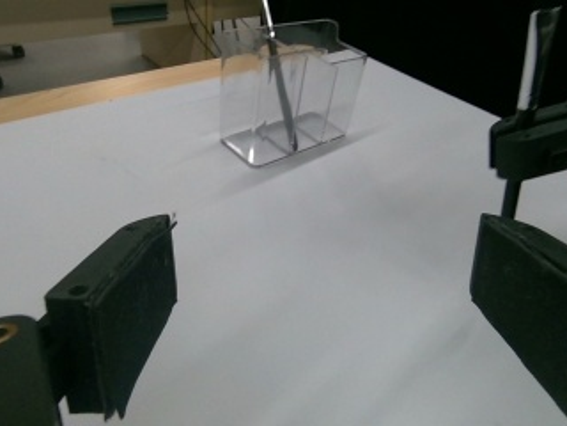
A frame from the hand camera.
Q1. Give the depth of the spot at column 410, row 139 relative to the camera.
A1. 0.425 metres.

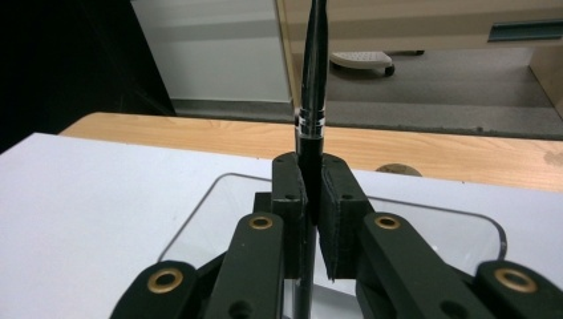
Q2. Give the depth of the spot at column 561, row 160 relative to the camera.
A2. 0.276 metres.

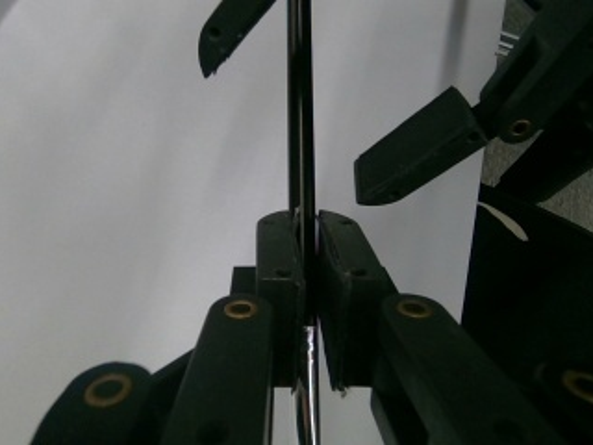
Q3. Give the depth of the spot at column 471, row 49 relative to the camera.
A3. 0.284 metres.

